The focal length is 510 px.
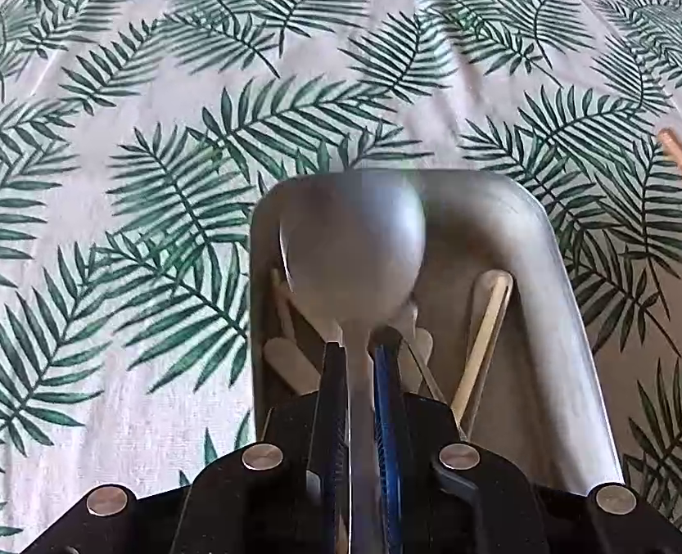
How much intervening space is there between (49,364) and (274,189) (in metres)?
0.136

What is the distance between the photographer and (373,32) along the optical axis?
1.121 ft

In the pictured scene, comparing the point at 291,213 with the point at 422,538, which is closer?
the point at 422,538

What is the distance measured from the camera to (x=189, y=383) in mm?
210

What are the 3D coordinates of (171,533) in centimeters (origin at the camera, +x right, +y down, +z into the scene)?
(-2.9, 4.4, 7.4)

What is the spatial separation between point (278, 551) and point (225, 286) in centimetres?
17.2

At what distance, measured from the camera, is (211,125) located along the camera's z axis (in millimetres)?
284

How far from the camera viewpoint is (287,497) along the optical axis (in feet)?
0.261

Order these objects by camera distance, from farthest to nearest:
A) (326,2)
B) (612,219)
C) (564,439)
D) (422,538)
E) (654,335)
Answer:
(326,2)
(612,219)
(654,335)
(564,439)
(422,538)

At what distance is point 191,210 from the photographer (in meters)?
0.254

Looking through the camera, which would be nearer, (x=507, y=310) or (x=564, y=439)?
(x=564, y=439)

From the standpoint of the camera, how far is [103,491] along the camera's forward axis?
2.85 inches

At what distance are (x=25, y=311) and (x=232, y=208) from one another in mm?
122

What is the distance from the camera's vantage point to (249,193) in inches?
10.30

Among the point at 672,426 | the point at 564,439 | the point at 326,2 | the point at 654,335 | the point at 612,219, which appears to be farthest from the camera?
the point at 326,2

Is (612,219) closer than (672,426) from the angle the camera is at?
No

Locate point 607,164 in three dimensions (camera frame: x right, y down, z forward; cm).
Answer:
(17.5, -7.1, 29.1)

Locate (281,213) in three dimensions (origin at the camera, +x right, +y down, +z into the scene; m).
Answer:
(-0.024, -0.025, 0.196)

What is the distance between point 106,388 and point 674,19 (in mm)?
631

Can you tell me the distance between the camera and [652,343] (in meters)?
0.232

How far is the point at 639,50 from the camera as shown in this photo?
1.227 ft

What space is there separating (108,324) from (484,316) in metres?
0.173

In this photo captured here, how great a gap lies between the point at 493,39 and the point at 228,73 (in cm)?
20.7
